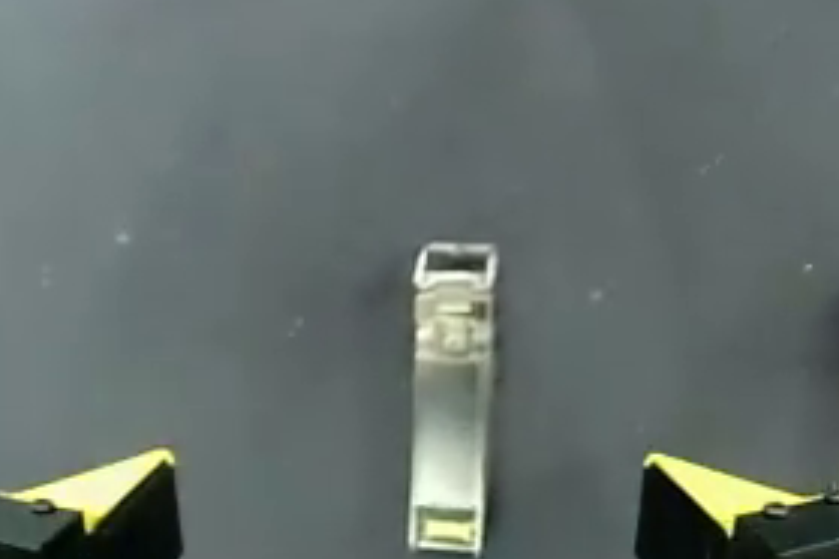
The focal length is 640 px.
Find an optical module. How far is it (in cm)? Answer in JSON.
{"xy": [449, 395], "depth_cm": 11.9}
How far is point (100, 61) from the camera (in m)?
0.149
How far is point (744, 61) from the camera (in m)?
0.117
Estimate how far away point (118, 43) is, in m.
0.149
